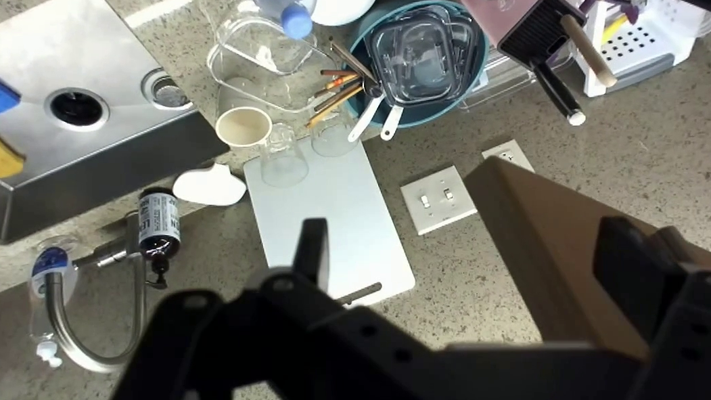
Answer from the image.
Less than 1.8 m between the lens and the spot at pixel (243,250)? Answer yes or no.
yes
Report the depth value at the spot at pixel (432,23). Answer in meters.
0.727
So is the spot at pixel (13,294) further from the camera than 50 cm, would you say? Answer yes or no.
yes
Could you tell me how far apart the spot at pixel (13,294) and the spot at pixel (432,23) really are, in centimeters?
106.5
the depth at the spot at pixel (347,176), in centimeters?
94.8
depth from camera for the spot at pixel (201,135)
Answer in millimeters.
1035
